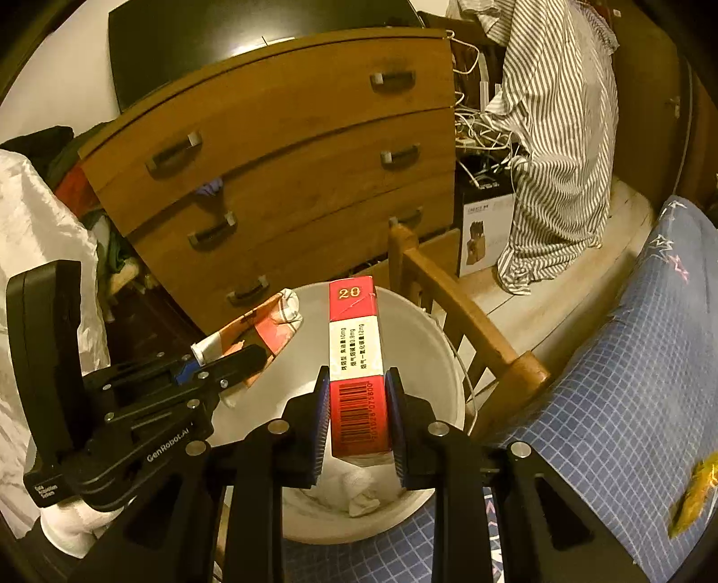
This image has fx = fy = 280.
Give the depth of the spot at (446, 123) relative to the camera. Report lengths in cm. 51
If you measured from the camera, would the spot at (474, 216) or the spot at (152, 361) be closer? spot at (152, 361)
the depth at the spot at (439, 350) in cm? 23
